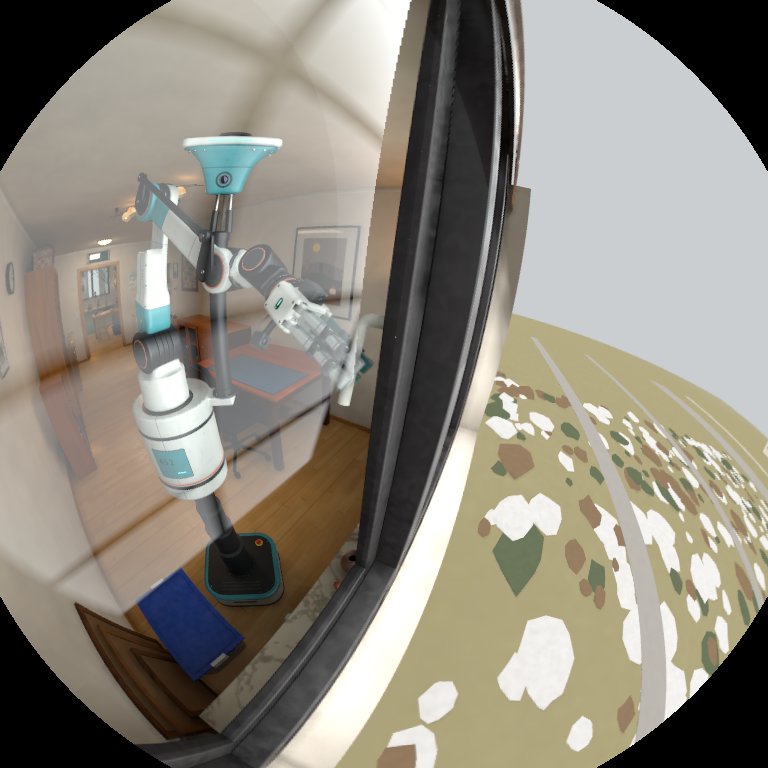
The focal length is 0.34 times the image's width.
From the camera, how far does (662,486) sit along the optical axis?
9994mm

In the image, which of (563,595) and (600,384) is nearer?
(563,595)

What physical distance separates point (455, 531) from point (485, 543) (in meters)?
1.267

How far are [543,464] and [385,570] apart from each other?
15.599 metres

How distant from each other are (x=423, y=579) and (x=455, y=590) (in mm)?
8128

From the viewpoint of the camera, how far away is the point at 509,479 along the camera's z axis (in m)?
11.425

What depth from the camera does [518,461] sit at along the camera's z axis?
1274.8cm

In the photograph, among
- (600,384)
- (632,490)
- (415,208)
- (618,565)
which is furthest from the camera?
(600,384)

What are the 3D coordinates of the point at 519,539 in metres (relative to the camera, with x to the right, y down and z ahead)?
(5.293, 6.074, 8.145)

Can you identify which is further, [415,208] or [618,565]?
[618,565]

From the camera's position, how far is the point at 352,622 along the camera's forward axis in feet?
1.311

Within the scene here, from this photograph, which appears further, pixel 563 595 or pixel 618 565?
pixel 618 565

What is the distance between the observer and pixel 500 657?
4.013 metres

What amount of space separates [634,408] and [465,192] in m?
38.571

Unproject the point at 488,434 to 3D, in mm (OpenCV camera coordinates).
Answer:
(6347, 3067, 15018)

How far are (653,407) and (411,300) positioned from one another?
46078 mm

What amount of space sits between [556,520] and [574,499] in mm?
2256

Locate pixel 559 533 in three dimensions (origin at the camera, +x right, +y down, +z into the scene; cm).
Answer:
(744.8, 634.5, 822.4)

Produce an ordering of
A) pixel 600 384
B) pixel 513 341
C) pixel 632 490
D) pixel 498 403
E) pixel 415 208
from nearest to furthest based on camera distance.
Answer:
pixel 415 208 → pixel 632 490 → pixel 498 403 → pixel 600 384 → pixel 513 341

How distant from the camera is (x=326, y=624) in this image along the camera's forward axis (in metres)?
0.364

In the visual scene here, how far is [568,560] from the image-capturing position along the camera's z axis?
22.685 feet

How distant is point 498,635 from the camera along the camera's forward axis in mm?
4717

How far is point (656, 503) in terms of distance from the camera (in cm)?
877.7
